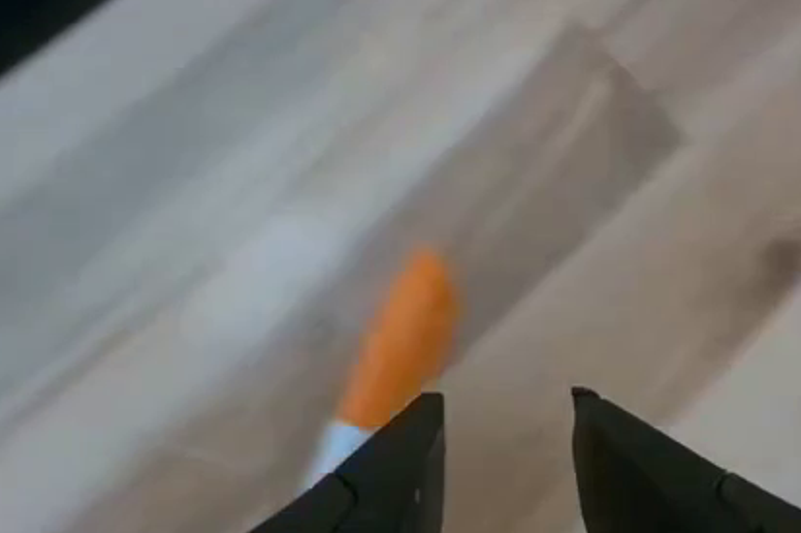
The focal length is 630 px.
Question: Operator question: how far should I jog the arm left/right and up/down to center on the orange marker at 398,344 in millimetres? Answer in JSON. Use signs: + is right and up.
Answer: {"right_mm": -23, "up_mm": 4}

Question: How far does the arm still need to advance before the fingertips are even with the orange marker at 398,344 in millimetres? Answer in JSON.
Answer: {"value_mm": 28}

